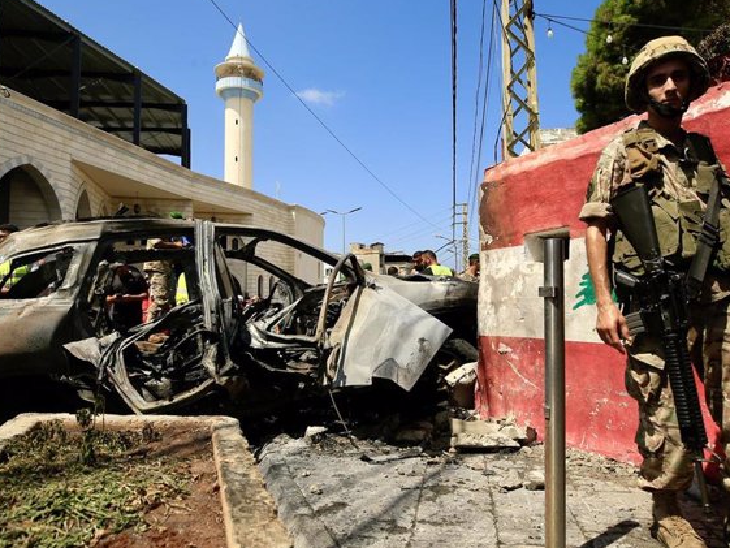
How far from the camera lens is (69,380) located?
3273 mm

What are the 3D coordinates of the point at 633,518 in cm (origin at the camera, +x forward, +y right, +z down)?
(227, 115, 105)

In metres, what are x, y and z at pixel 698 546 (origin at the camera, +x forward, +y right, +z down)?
(1.85, 1.16, 0.95)

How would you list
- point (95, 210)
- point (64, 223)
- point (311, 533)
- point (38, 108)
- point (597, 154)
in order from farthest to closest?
point (95, 210), point (38, 108), point (64, 223), point (597, 154), point (311, 533)

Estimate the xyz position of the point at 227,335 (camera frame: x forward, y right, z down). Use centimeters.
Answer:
(328, -84, 38)

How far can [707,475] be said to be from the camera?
262 centimetres

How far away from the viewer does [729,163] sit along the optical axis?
2613 millimetres

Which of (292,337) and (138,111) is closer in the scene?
(292,337)

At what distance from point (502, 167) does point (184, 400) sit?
2.68m

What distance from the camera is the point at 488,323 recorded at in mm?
3850

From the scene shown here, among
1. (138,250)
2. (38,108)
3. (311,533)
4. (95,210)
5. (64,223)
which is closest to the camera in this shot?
(311,533)

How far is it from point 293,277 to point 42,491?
3.31 meters

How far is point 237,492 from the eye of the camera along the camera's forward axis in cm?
175

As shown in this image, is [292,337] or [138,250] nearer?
[292,337]

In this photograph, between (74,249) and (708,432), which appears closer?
(708,432)

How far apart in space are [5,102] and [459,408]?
12.6 metres

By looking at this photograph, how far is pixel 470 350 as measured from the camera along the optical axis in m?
4.62

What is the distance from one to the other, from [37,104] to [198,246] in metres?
11.9

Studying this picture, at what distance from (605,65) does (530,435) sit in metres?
13.1

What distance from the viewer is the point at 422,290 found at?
15.1 ft

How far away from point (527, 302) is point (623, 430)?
0.96 meters

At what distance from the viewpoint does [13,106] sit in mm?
12131

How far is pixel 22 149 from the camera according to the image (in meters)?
12.4
